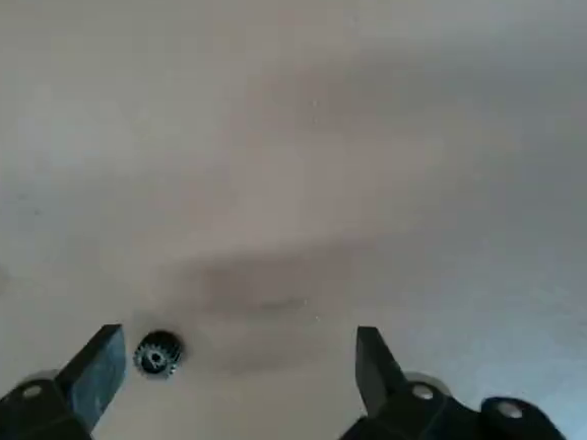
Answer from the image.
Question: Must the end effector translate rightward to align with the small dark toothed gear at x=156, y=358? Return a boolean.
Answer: False

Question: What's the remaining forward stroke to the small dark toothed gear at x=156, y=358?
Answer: 1.5 in

